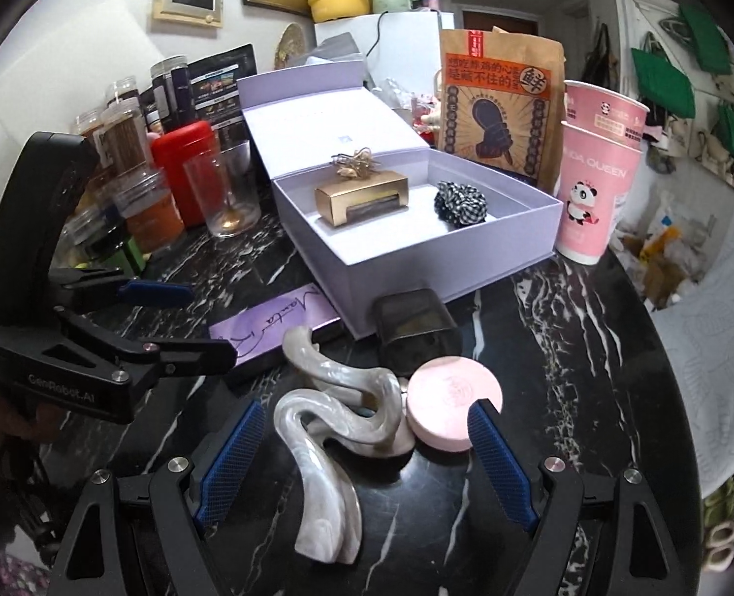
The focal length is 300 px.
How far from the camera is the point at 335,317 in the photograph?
0.660ft

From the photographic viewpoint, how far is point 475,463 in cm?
13.1

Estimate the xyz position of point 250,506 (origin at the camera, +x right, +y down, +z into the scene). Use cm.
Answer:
(-6.0, 10.6, 12.0)

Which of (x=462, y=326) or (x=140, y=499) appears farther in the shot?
(x=462, y=326)

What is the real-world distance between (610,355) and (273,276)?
293 mm

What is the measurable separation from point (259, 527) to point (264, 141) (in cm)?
41.6

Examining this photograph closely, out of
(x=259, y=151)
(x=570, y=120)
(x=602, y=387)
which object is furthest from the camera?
(x=259, y=151)

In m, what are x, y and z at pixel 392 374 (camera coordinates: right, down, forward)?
(0.010, 0.031, 0.121)

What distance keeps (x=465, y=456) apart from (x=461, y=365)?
49mm

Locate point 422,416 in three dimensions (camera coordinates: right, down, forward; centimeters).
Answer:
(2.7, 5.6, 13.5)

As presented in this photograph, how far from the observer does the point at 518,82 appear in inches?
9.90

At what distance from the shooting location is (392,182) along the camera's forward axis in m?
0.327

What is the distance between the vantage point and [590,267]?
0.249 meters

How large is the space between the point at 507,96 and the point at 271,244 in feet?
1.075

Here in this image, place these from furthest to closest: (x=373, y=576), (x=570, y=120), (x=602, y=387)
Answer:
(x=570, y=120) > (x=602, y=387) > (x=373, y=576)

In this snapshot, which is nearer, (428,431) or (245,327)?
(428,431)

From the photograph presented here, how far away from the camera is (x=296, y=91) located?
0.424 metres

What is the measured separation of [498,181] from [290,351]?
0.285 meters

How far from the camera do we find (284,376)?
0.608 ft

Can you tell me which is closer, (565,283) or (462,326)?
(462,326)

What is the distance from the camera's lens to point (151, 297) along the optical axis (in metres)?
0.178

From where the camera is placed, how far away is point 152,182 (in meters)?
0.293

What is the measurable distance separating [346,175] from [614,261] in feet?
1.082
